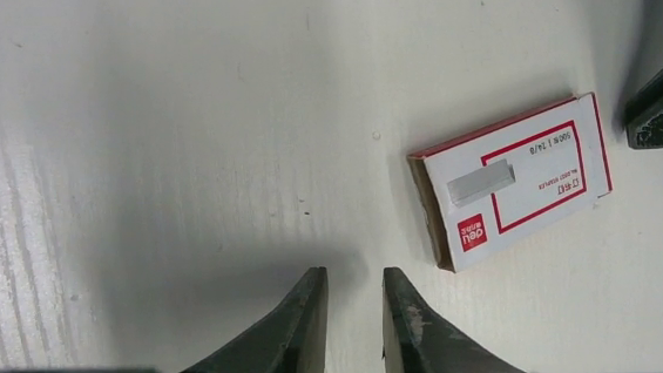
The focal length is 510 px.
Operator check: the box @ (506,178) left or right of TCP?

right

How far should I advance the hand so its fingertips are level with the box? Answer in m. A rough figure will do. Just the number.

0.03

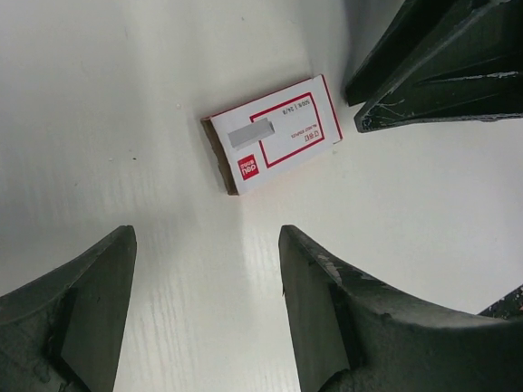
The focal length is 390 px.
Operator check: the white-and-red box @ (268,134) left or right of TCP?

right

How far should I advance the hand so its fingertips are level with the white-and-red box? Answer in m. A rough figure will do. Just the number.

0.06

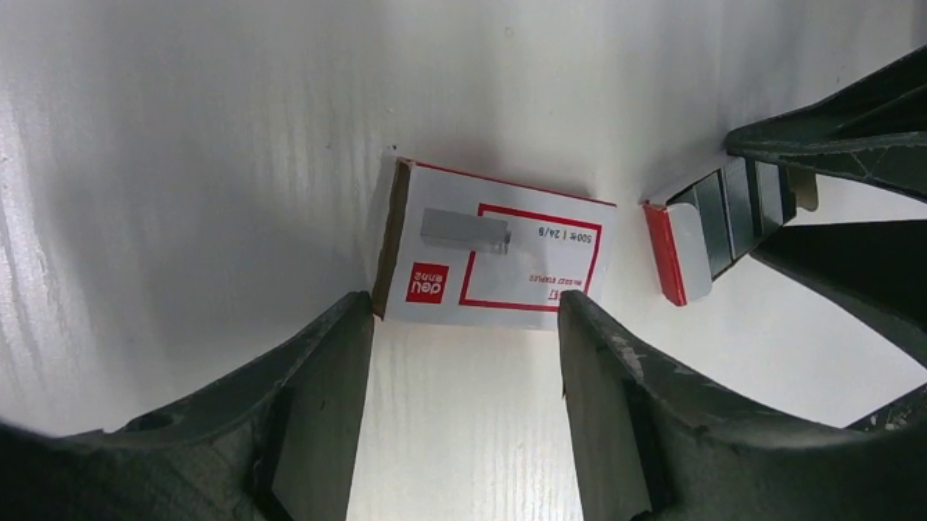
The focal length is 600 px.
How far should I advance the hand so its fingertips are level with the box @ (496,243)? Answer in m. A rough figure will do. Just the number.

0.02

